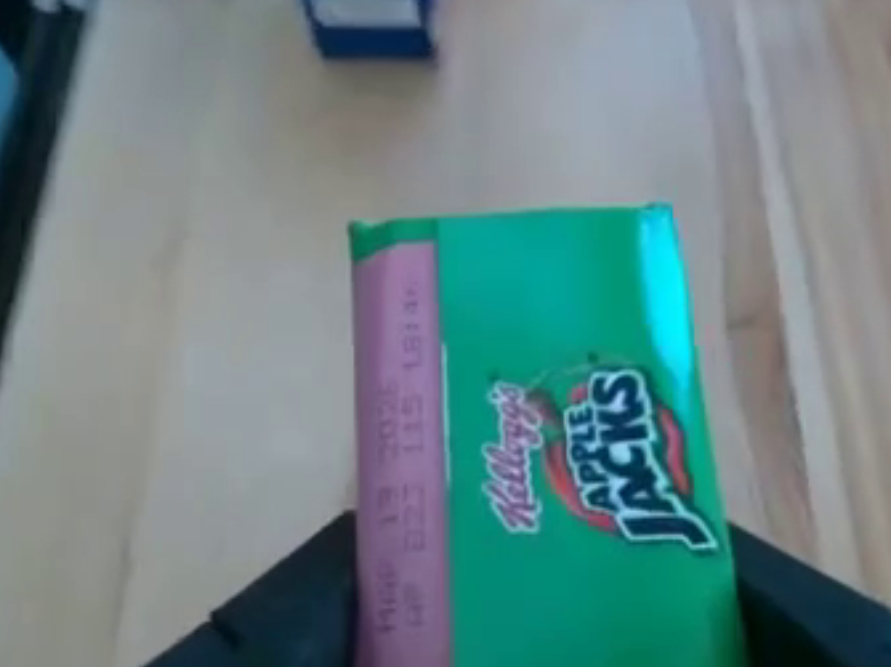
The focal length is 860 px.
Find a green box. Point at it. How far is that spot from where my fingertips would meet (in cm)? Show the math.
Where the fingertips would meet: pixel (539, 546), depth ≈ 10.9 cm
Green box: pixel (551, 519), depth ≈ 8.4 cm
Forward = object depth − fingertip depth = 8.4 − 10.9 = -2.5 cm
Right of the fingertips ≈ -0.1 cm
Down from the fingertips ≈ -0.7 cm
Total distance = √(forward² + right² + down²) = √((-2.5)² + (-0.1)² + (-0.7)²) = 2.6 cm
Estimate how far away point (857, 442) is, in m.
0.219
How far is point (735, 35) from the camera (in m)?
0.277
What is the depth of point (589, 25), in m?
0.285
